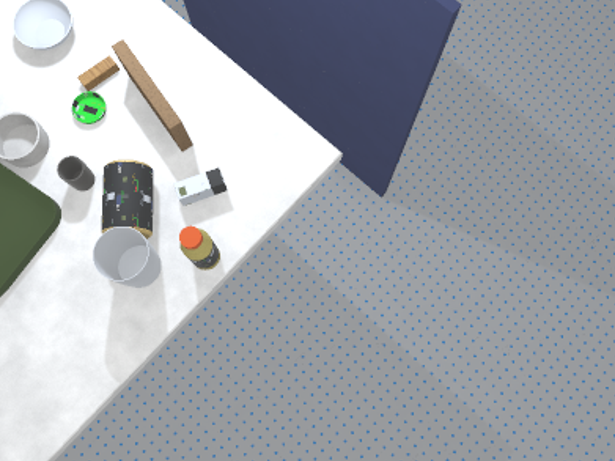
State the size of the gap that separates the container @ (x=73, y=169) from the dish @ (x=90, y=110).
2.9 in
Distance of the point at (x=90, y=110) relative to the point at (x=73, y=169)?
4.3 in
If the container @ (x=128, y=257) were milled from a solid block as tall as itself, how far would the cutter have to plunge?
3.7 in
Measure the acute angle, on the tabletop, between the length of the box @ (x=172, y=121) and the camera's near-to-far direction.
34 deg
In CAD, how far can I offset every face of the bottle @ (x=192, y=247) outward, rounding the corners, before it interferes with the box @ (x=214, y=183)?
2.7 in
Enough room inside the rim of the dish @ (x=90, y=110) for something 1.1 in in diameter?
yes
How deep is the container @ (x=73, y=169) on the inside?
2.0 in
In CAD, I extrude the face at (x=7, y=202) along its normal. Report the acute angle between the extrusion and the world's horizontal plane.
90 deg
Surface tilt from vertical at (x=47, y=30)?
90 deg
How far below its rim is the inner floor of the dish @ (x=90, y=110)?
0.4 in
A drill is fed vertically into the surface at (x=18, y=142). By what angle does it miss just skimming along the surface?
90 deg
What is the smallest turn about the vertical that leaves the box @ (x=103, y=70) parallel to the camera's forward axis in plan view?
52 deg
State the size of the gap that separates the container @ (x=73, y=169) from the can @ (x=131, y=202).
1.1 in
